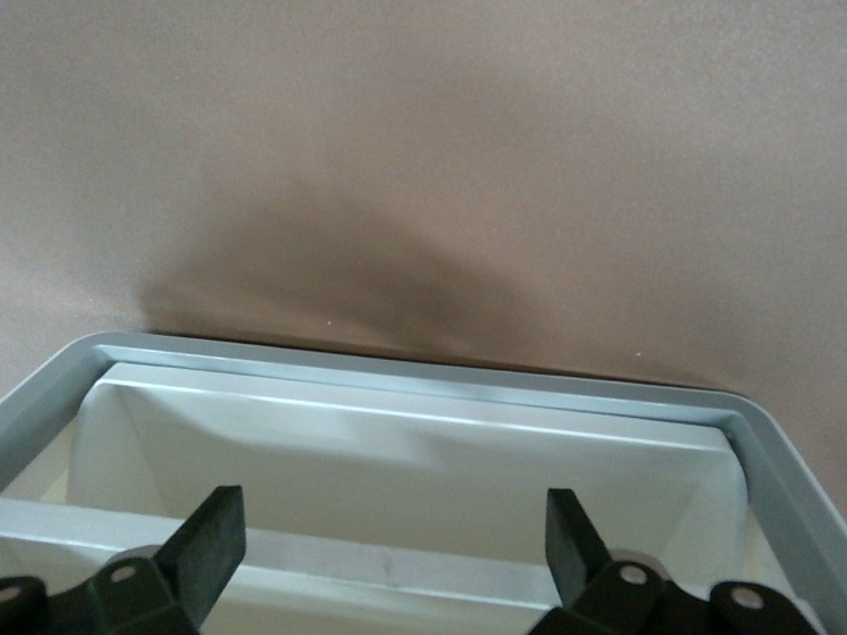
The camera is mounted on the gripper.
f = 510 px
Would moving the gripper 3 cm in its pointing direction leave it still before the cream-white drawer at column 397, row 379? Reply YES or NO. YES
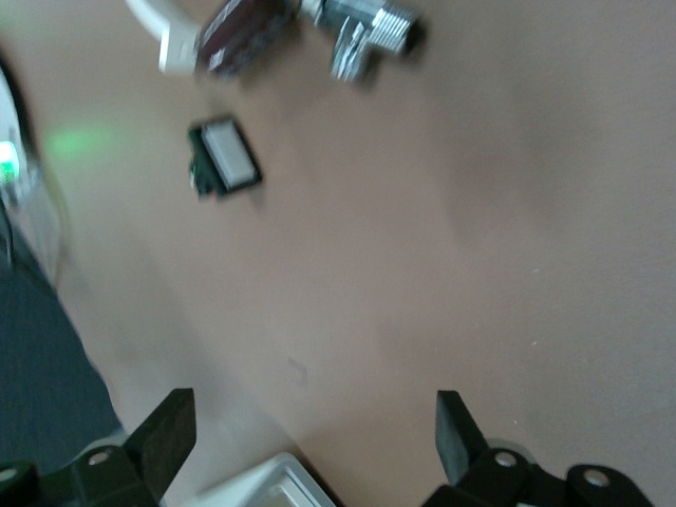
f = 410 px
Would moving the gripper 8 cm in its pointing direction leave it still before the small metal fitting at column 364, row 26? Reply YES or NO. NO
